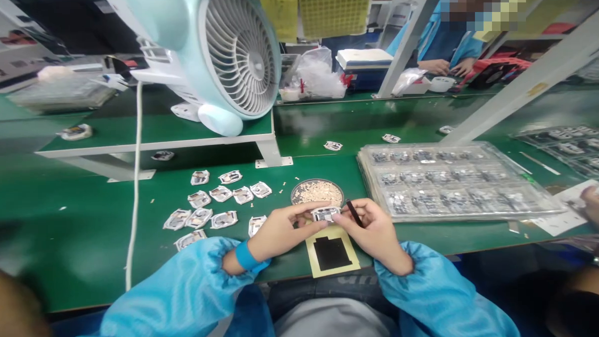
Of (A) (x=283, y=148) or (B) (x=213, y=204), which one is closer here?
(B) (x=213, y=204)

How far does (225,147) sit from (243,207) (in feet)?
0.94

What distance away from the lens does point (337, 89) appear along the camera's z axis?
2.137ft

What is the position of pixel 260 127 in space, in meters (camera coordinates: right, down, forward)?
(-0.077, -0.108, 0.317)

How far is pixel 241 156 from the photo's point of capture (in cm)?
50.8

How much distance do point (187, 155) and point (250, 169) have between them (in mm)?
217

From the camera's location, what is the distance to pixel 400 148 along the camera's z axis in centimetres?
37.0

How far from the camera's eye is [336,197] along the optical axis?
1.121ft

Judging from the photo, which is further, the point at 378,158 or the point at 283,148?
the point at 283,148

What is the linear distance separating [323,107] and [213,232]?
725mm

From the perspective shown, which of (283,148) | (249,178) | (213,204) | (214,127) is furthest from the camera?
(283,148)

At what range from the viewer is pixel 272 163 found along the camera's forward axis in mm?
405

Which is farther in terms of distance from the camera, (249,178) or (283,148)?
(283,148)

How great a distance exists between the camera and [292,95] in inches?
25.58

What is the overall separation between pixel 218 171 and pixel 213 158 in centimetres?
9.0

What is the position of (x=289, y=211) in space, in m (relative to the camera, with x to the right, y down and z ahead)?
(-0.015, 0.089, 0.244)

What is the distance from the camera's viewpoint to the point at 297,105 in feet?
2.26

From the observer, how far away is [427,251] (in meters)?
0.22

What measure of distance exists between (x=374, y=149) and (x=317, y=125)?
0.46 meters

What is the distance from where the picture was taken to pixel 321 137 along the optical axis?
0.82m

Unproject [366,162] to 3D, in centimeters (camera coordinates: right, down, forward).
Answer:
(16.1, -2.1, 35.9)

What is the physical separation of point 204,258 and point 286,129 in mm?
702

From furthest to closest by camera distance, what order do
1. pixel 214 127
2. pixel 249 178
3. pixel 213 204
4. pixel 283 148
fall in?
1. pixel 283 148
2. pixel 249 178
3. pixel 213 204
4. pixel 214 127
